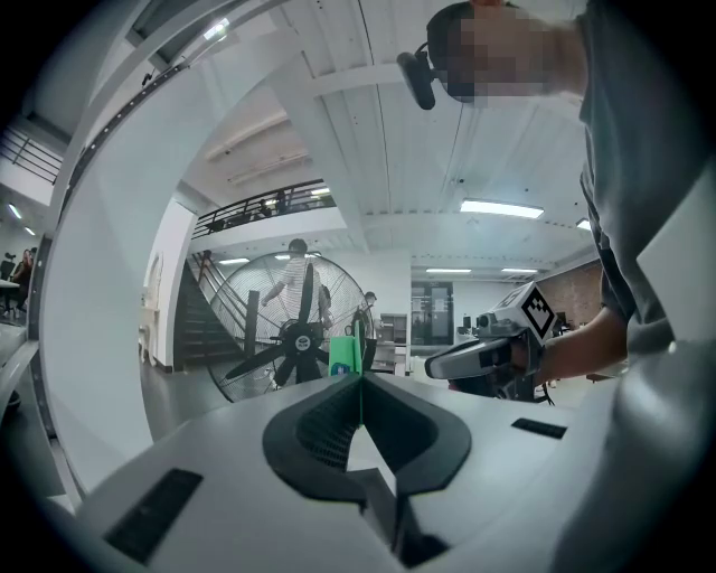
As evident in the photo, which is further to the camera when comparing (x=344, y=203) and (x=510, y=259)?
(x=510, y=259)

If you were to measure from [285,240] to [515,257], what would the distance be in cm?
559.5

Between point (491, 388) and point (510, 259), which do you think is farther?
point (510, 259)

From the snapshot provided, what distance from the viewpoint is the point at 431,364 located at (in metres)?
0.19

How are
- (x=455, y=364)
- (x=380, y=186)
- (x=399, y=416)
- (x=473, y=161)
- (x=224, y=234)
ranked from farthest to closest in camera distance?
(x=224, y=234) → (x=380, y=186) → (x=473, y=161) → (x=455, y=364) → (x=399, y=416)

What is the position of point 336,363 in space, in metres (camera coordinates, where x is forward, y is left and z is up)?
(0.111, 0.015, -0.053)

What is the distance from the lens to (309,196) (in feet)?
10.25

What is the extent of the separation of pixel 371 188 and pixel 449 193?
106.6 centimetres

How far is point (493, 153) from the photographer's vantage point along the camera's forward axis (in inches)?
48.35

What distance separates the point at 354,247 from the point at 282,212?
177.3cm

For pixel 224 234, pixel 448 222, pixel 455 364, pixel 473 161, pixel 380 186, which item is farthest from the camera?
pixel 224 234

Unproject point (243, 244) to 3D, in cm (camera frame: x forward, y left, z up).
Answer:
(326.4, 255.2, 95.4)

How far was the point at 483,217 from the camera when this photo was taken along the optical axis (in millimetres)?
2304

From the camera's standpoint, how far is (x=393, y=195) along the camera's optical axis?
86.14 inches

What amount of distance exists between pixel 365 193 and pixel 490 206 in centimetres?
162.0

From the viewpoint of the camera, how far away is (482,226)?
254.0cm

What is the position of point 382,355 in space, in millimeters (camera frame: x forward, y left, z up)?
(3090, -452, -1305)

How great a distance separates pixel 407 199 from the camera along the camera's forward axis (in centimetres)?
225.1

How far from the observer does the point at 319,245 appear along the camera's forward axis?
370.1 centimetres

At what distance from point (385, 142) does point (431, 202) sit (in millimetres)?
1163

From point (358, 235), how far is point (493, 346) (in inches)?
116.95

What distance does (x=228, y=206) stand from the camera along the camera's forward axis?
349.9 cm

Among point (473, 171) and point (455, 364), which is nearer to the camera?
point (455, 364)
